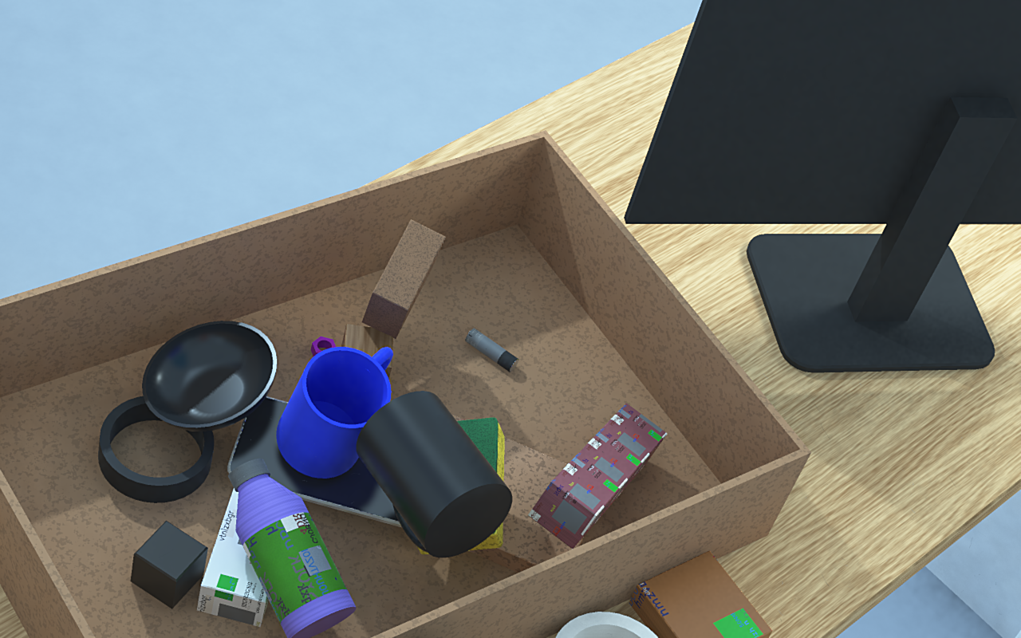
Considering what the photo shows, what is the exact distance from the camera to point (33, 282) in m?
2.62

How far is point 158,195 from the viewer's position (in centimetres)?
276.7

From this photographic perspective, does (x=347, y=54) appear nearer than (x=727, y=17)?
No

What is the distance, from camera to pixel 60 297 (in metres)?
1.61

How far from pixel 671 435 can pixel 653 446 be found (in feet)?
0.27

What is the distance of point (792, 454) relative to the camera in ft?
5.39

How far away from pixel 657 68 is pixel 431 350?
48.8cm

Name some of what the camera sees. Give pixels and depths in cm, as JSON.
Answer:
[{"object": "box", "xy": [597, 475], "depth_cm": 162.1}, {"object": "monitor", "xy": [848, 153], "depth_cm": 176.6}]

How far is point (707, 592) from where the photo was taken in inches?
64.90

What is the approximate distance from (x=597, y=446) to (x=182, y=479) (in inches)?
13.30

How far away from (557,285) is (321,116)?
113.8cm

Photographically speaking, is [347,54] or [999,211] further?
[347,54]

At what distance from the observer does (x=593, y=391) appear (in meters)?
1.80

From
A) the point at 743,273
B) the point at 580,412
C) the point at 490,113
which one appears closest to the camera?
the point at 580,412

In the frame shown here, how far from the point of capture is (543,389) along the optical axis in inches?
70.40

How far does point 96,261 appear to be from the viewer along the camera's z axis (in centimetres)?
266.6

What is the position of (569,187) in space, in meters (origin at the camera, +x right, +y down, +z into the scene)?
(0.053, -0.119, 1.820)

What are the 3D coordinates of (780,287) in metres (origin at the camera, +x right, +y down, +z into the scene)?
(0.258, -0.030, 1.924)
